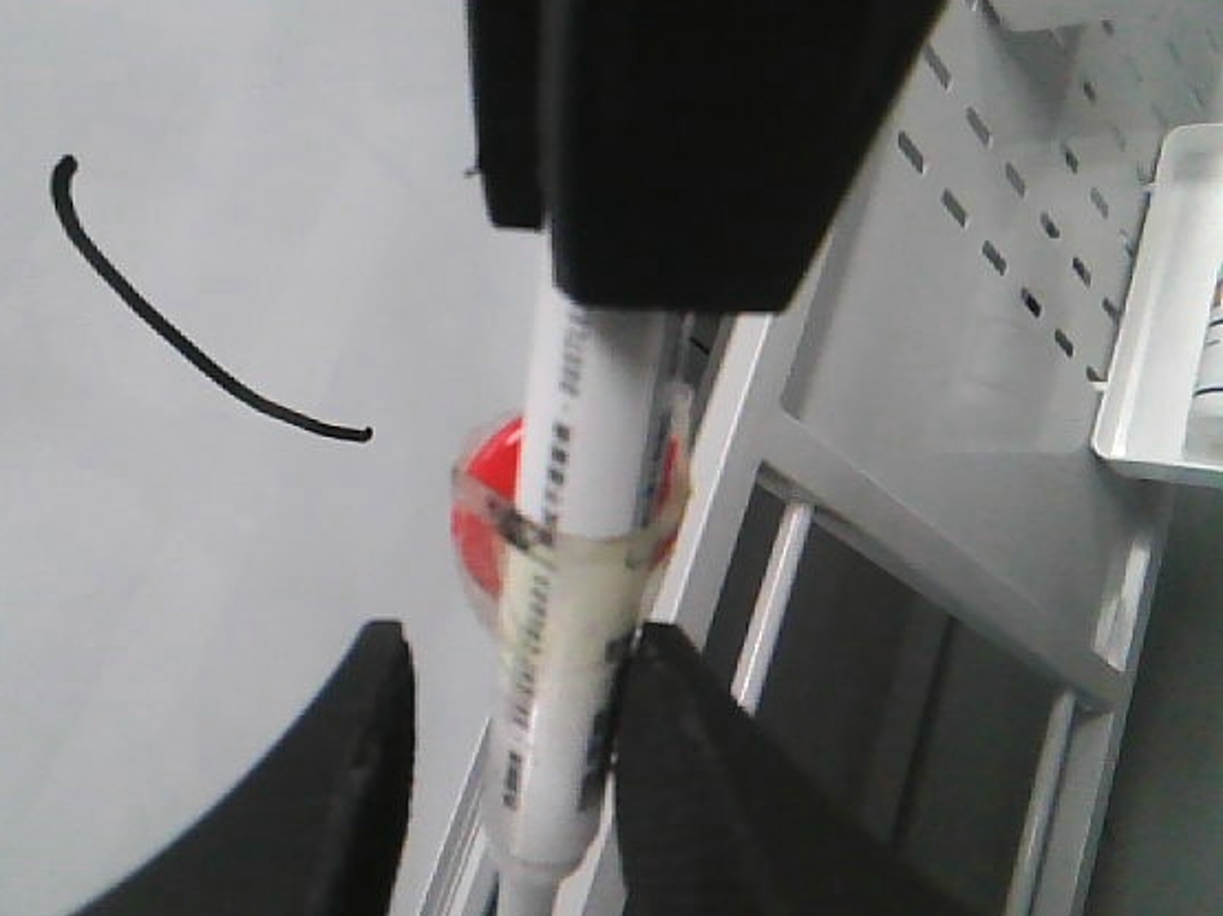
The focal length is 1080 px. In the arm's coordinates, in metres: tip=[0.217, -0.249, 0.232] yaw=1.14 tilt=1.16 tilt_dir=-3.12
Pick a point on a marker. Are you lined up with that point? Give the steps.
Marker: at (572, 480)
Spot straight below the gripper: (519, 701)
Error right in the image ≈ 0.021 m
Error up in the image ≈ 0.013 m
Image right, in the arm's axes = (cos(yaw), sin(yaw)) = (cos(1.14), sin(1.14)) = (0.418, 0.909)
Image up, in the arm's axes = (-sin(yaw), cos(yaw)) = (-0.909, 0.418)
Move = error right × image right + error up × image up = 0.021 × (0.418, 0.909) + 0.013 × (-0.909, 0.418) = (-0.003, 0.025) m
Target = tip + move = (0.217, -0.249) + (-0.003, 0.025) = (0.214, -0.224) m
Distance to move = √((-0.003)² + 0.025²) = 0.025 m
Lined up (within 0.02 m)? 0.025 ≥ 0.02, so no
